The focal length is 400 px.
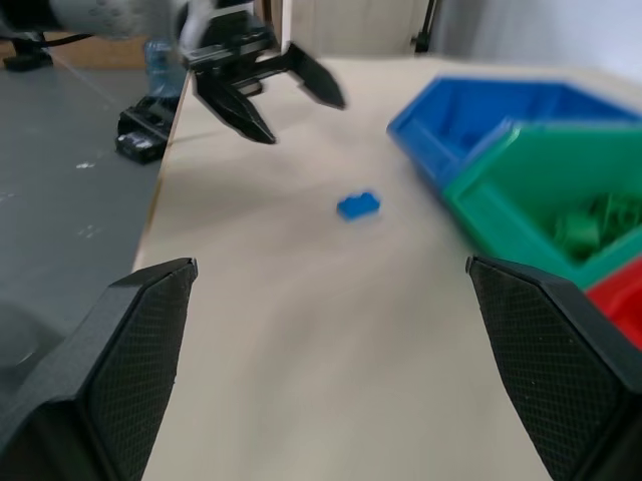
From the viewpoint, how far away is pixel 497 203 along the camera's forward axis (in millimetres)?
244

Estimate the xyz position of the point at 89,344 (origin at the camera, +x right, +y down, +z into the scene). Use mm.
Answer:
(-35, 16, 61)

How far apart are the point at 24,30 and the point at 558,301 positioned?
37.0 centimetres

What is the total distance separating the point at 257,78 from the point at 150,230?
142 millimetres

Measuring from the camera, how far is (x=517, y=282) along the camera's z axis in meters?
0.080

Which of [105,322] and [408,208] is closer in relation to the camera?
[105,322]

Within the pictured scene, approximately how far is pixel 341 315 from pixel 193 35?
0.686ft

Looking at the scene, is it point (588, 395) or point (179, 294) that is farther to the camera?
point (179, 294)

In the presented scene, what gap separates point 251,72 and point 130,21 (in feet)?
0.290

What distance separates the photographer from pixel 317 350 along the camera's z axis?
0.654 ft

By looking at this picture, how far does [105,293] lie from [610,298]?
0.659 feet

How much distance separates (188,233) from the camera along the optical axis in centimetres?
26.8

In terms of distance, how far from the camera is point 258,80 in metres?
0.311

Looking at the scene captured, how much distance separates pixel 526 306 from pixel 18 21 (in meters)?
0.363

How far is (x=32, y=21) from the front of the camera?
0.281m

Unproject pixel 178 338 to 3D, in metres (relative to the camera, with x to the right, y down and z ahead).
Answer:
(-0.031, 0.022, 0.088)

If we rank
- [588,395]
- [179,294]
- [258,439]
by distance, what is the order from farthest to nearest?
[258,439], [179,294], [588,395]

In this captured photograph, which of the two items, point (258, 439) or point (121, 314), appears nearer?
point (121, 314)

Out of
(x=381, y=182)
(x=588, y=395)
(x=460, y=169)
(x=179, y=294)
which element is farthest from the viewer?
(x=381, y=182)

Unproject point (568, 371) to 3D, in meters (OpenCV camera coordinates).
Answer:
(0.041, 0.022, 0.064)

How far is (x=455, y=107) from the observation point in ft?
1.199

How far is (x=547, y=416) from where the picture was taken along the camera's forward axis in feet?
0.228

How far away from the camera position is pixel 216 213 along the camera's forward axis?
28.8 cm
